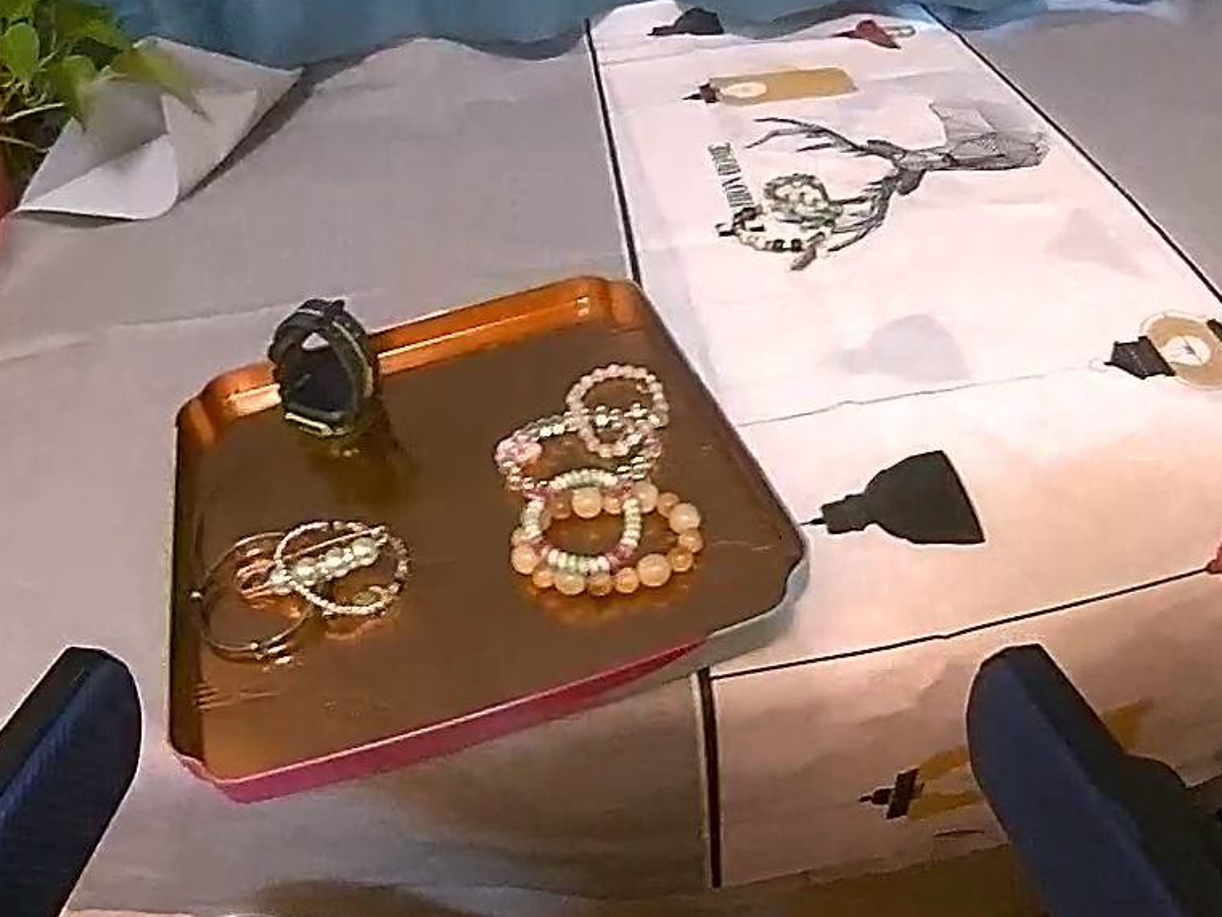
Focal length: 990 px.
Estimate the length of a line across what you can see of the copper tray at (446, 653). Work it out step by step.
Physical size: about 25.8 cm
Edge pixels: (170, 610), (747, 450)
Size in pixels = sqrt((747 - 170)^2 + (610 - 450)^2) = 599 px
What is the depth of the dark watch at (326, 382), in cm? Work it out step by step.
Physical size: about 7.0 cm
Edge pixels: (308, 301), (339, 438)
Size in pixels = sqrt((339 - 308)^2 + (438 - 301)^2) = 140 px
Distance from the camera = focal length * physical size / size in pixels = 990 * 7.0 / 140 = 49.5 cm
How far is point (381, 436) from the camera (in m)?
0.479
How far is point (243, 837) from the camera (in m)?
0.369
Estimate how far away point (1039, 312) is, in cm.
46.9
